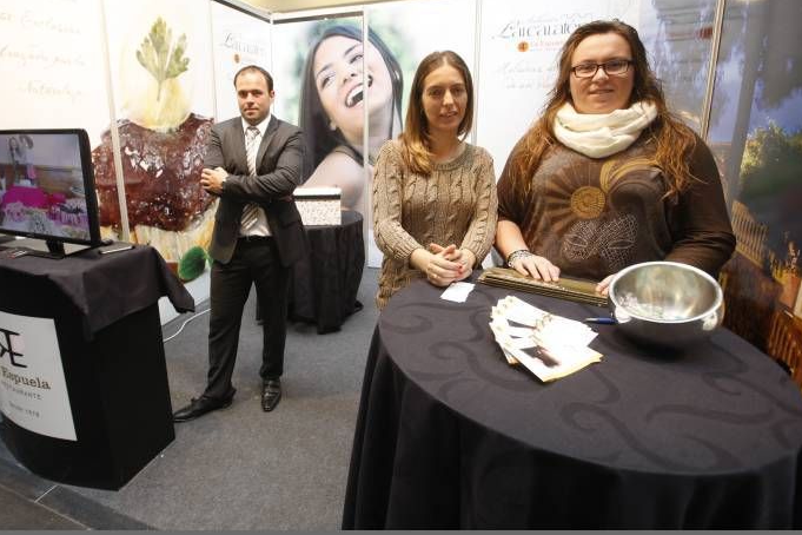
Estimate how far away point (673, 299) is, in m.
1.065
